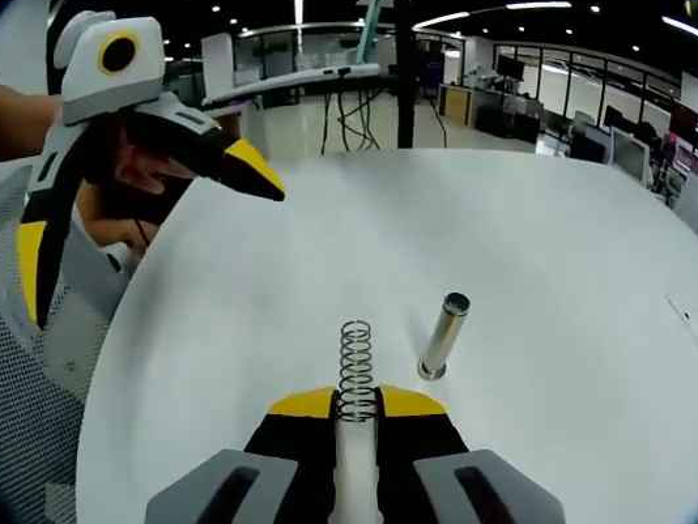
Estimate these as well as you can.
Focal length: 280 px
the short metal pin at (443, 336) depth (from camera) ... 12.0 centimetres
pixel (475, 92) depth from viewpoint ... 367.8 centimetres
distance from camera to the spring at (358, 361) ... 15.5 centimetres
